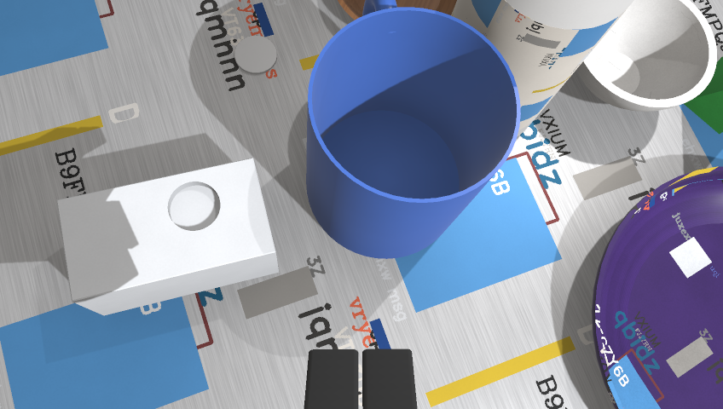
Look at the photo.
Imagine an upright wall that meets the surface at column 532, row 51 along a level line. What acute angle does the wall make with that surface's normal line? ~90 degrees
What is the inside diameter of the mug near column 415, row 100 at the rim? ~0.083 m
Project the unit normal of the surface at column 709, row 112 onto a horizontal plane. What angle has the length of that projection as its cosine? ~0 degrees
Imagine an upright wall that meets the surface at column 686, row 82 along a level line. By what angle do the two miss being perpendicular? ~68 degrees
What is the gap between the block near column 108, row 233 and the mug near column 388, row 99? ~0.024 m
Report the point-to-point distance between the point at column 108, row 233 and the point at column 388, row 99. ~0.157 m
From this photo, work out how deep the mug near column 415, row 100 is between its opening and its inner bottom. ~0.096 m
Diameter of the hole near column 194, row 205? ~0.023 m
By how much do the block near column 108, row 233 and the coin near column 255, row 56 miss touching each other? ~0.069 m
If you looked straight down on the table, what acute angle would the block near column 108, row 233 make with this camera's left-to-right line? ~15 degrees
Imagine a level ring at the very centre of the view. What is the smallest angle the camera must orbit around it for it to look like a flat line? ~72 degrees
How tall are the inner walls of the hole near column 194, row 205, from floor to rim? ~0.006 m
